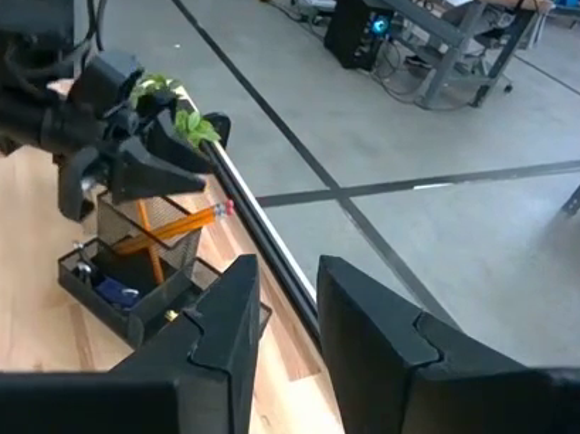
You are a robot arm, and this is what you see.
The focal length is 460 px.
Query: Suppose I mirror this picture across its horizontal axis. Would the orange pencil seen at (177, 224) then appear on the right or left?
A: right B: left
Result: B
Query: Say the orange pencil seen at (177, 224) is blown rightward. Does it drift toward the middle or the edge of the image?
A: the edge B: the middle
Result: B
